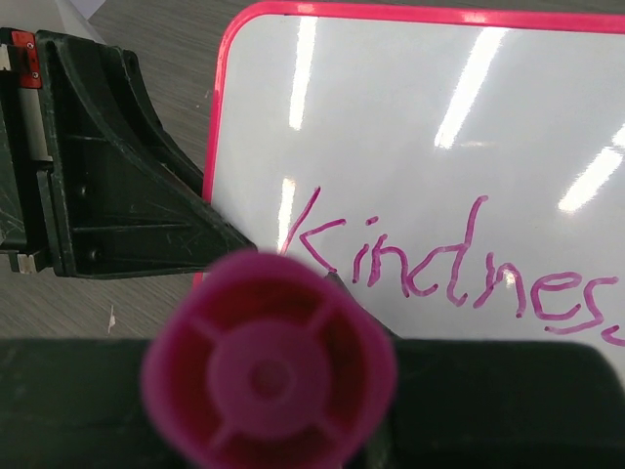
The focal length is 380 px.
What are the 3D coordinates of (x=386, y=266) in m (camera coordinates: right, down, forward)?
(0.032, 0.014, 0.168)

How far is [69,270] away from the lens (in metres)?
0.165

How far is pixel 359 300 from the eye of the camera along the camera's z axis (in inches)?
6.85

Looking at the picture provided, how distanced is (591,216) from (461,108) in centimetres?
6.2

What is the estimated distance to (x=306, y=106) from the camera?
17.0 centimetres

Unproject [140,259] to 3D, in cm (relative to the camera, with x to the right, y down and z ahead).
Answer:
(-8.2, 1.2, 18.1)

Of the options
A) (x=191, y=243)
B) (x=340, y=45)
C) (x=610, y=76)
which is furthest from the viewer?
(x=191, y=243)

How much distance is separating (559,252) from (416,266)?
0.175ft

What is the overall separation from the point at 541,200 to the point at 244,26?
147mm

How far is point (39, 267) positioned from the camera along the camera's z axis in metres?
0.158

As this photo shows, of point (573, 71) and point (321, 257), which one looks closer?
point (573, 71)

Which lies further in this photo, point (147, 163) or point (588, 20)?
point (147, 163)

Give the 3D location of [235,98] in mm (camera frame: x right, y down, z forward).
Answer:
(-37, -65, 182)

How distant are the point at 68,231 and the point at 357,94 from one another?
135mm

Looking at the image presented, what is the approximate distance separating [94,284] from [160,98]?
0.687 feet

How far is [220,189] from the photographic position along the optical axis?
0.192 m

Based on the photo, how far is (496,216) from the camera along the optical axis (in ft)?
0.489

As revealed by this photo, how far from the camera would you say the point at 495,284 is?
153mm

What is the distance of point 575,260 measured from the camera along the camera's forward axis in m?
0.141

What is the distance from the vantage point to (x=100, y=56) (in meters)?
0.161

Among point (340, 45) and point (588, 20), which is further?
point (340, 45)

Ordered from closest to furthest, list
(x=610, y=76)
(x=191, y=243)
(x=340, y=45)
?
(x=610, y=76)
(x=340, y=45)
(x=191, y=243)

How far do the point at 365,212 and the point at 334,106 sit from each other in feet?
0.157
